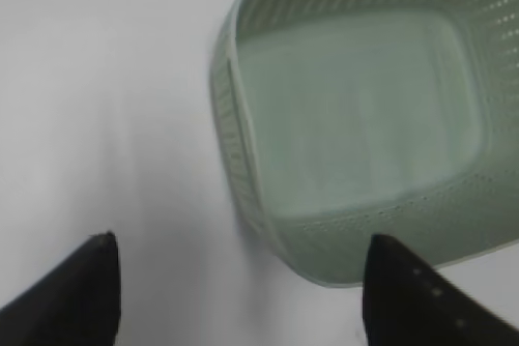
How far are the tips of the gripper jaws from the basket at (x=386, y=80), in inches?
8.9 in.

